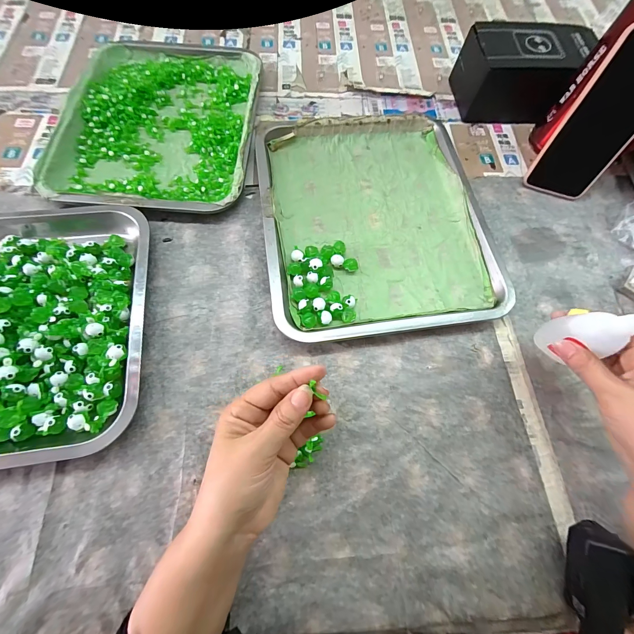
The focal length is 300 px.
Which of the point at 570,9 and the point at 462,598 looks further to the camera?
the point at 570,9

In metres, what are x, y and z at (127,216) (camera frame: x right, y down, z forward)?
(-0.213, -0.113, 0.337)

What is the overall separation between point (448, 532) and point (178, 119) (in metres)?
0.568

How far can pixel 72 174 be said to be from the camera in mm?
367

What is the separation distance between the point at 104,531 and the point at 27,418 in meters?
0.118

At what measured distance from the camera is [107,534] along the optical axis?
245 millimetres

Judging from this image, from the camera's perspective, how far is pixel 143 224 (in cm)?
33.1

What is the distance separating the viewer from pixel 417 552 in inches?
9.82

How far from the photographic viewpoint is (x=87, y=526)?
24.6 cm

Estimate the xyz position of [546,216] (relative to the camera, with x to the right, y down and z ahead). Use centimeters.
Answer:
(30.0, -13.1, 39.0)

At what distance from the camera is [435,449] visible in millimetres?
281

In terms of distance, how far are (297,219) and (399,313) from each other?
168 mm

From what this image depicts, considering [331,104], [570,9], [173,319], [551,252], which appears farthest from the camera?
[570,9]

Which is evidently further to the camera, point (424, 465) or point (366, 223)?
point (366, 223)

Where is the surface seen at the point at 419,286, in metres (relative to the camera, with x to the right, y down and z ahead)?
(0.118, -0.035, 0.343)

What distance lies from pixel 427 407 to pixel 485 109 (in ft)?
1.685

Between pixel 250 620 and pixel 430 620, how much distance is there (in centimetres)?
14.1

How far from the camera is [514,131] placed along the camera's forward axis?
0.449 metres

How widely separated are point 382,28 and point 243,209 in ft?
1.466

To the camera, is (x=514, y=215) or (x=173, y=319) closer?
(x=173, y=319)

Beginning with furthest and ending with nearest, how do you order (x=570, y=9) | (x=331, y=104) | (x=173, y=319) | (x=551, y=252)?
(x=570, y=9) → (x=331, y=104) → (x=551, y=252) → (x=173, y=319)

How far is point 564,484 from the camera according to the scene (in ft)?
0.902

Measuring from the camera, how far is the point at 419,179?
0.402 m
